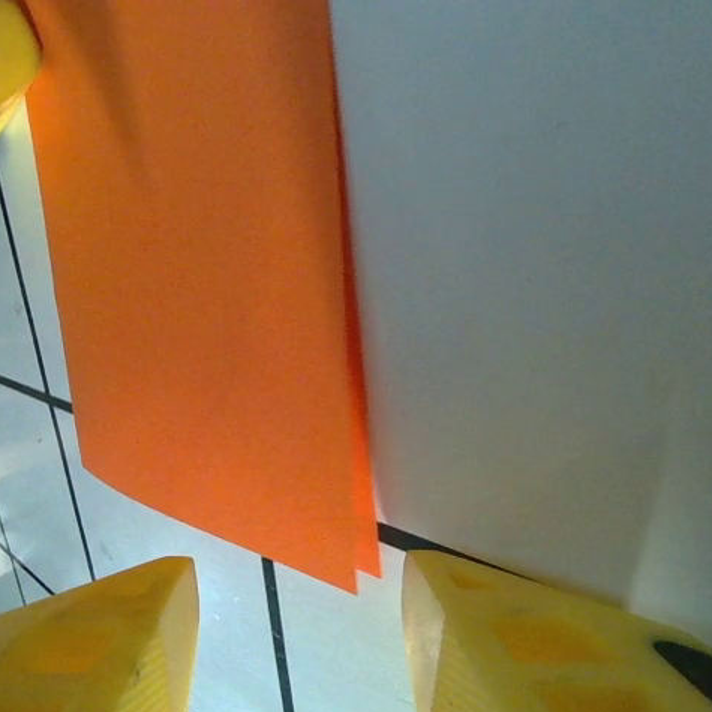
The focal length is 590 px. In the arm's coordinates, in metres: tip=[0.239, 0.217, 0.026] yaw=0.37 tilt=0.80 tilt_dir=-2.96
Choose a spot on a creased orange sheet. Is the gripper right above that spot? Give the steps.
Creased orange sheet: at (186, 128)
Where the gripper would land: (357, 543)
Offset right in the picture ≈ -0.037 m
Offset up in the picture ≈ 0.069 m
Picture right, in the arm's axes = (cos(yaw), sin(yaw)) = (cos(0.37), sin(0.37)) = (0.932, 0.362)
Picture up, in the arm's axes = (-sin(yaw), cos(yaw)) = (-0.362, 0.932)
Move = offset right × picture right + offset up × picture up = -0.037 × (0.932, 0.362) + 0.069 × (-0.362, 0.932) = (-0.059, 0.051) m
Target = tip + move = (0.239, 0.217) + (-0.059, 0.051) = (0.180, 0.268) m
Distance to move = √((-0.059)² + 0.051²) = 0.078 m
Lined up (within 0.02 m)? 0.078 ≥ 0.02, so no
